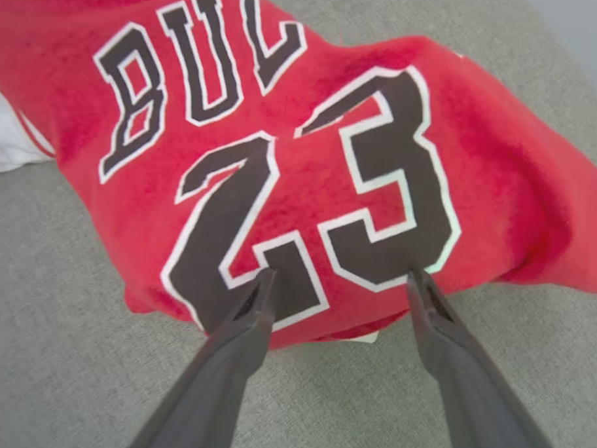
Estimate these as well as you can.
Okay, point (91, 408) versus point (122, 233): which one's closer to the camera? Point (122, 233).
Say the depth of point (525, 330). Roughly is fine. 7 inches.
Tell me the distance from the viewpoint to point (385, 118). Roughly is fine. 4 inches.
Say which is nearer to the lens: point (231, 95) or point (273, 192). Point (273, 192).
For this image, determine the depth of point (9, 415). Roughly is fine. 7 inches.
